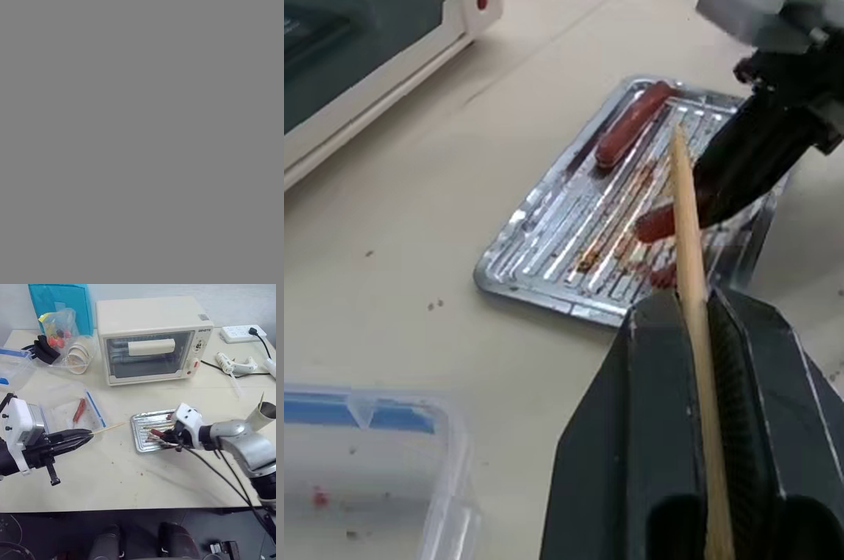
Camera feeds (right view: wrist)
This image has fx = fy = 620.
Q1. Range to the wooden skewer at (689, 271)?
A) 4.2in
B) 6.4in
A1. A) 4.2in

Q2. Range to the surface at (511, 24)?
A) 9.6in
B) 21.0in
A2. B) 21.0in

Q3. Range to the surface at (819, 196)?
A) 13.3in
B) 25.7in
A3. A) 13.3in

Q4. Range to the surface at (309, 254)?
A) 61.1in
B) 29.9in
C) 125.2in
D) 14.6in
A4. D) 14.6in

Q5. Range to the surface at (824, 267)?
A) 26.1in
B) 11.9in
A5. B) 11.9in

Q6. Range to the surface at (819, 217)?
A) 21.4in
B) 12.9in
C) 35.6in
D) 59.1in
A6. B) 12.9in

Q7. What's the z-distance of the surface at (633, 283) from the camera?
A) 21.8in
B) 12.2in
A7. B) 12.2in

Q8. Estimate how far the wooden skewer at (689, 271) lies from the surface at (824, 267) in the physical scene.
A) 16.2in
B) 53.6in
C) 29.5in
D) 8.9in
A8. D) 8.9in

